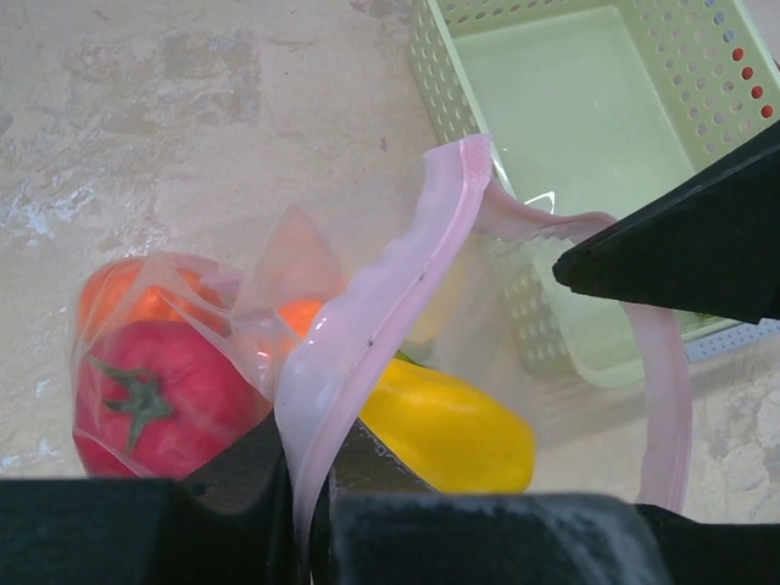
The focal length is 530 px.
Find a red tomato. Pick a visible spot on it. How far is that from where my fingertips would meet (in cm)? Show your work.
Where the fingertips would meet: at (318, 383), depth ≈ 14.8 cm
Red tomato: at (168, 402), depth ≈ 21.4 cm
Ahead = object depth − fingertip depth = 21.4 − 14.8 = 6.6 cm
Right of the fingertips ≈ -6.5 cm
Down from the fingertips ≈ 1.9 cm
Straight-line distance = √(ahead² + right² + down²) = √(6.6² + (-6.5)² + 1.9²) = 9.5 cm
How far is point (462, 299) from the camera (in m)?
0.37
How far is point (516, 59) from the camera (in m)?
0.41
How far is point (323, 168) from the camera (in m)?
0.38
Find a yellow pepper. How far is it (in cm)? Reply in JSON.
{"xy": [455, 435], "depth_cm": 17.2}
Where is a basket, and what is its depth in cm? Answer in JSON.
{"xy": [617, 90], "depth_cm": 41.6}
